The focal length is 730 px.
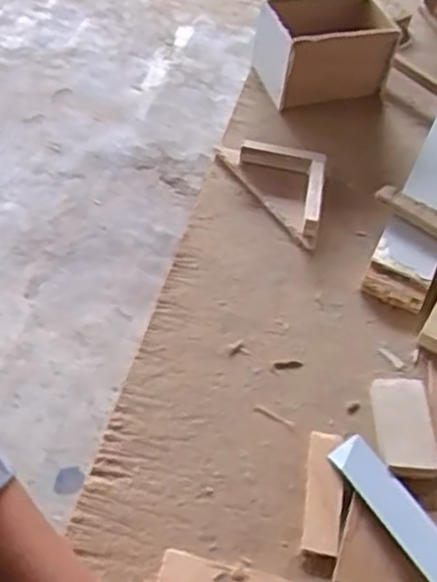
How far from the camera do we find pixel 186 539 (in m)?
0.416

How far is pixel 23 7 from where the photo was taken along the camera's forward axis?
6.843ft

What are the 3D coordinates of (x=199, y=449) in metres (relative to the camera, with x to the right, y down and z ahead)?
(-0.012, 0.096, 0.451)

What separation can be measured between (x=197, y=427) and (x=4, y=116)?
4.950ft

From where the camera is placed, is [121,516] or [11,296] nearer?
[121,516]

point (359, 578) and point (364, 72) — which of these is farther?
point (364, 72)

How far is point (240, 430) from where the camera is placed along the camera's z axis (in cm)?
46.0

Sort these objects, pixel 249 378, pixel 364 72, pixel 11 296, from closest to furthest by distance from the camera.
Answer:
1. pixel 249 378
2. pixel 364 72
3. pixel 11 296

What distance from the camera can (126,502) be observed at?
0.428 m

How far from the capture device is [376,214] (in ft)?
1.875

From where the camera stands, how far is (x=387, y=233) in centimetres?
55.8

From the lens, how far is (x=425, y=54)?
29.65 inches

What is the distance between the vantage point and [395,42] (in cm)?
64.4

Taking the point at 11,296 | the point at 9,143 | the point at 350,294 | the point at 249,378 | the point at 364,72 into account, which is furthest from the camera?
the point at 9,143

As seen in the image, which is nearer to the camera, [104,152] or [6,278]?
[6,278]

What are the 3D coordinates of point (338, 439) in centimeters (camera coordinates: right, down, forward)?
(7.4, 9.1, 45.6)

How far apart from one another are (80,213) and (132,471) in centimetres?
122.6

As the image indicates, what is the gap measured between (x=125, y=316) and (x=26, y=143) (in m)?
0.557

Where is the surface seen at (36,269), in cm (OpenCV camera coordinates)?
(-37.2, -4.4, 149.7)

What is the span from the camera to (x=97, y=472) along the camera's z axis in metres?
0.439

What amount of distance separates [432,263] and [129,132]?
1.362m

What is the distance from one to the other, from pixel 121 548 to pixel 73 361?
100.3 cm

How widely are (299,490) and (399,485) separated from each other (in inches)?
2.30
